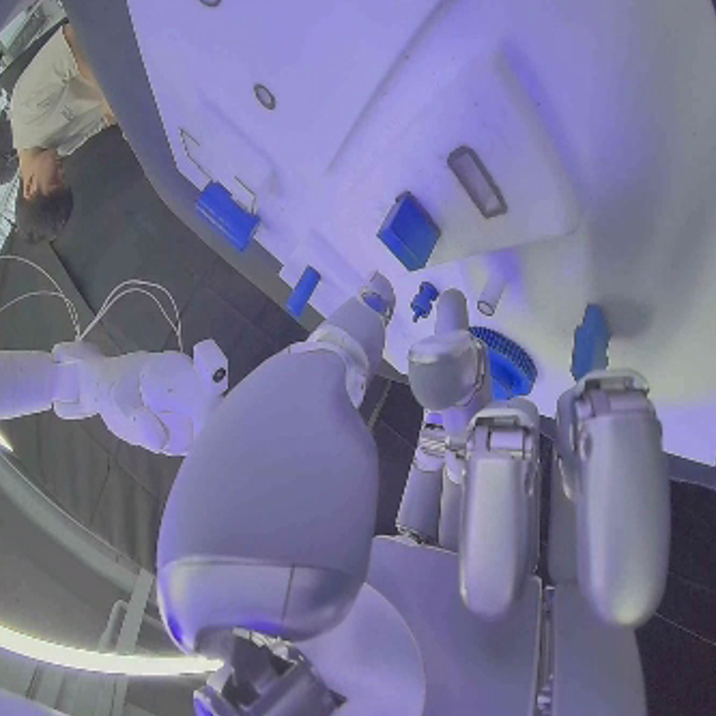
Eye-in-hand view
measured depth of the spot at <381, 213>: 0.144 metres
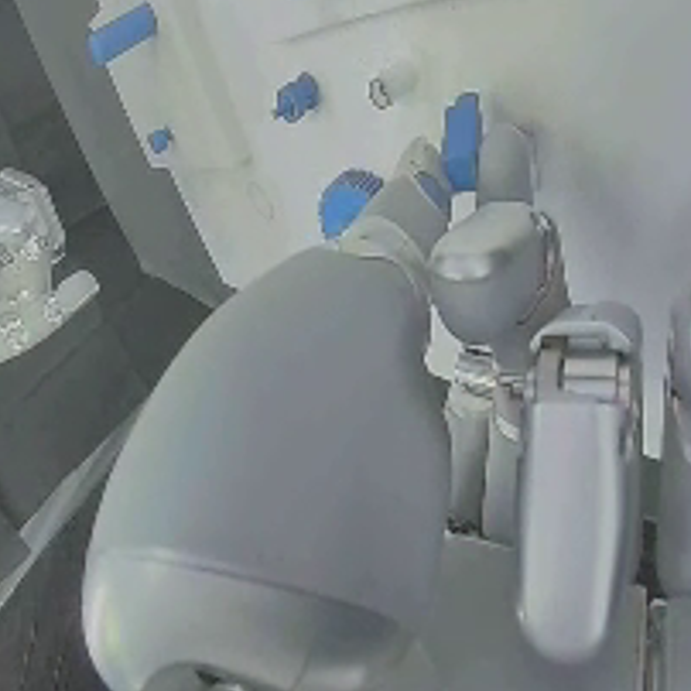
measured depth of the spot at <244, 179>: 0.279 metres
